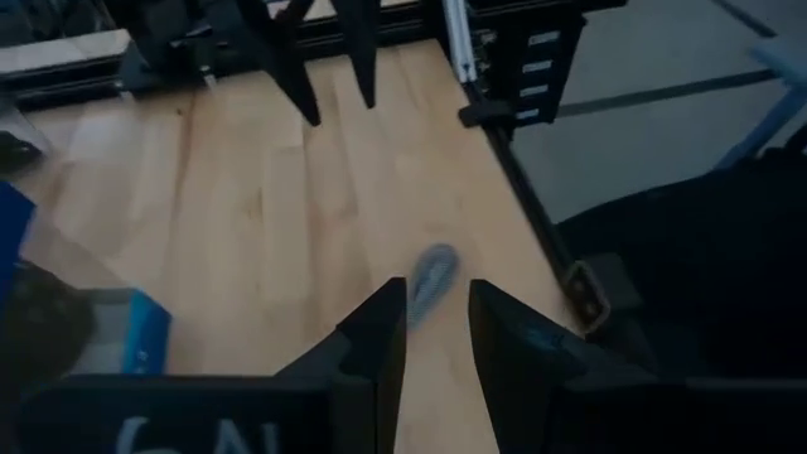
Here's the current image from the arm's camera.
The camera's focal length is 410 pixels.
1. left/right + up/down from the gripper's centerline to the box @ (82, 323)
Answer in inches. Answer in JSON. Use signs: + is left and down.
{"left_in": 8.8, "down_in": 3.6}
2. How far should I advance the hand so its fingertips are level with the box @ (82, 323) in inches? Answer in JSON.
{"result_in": 5.1}
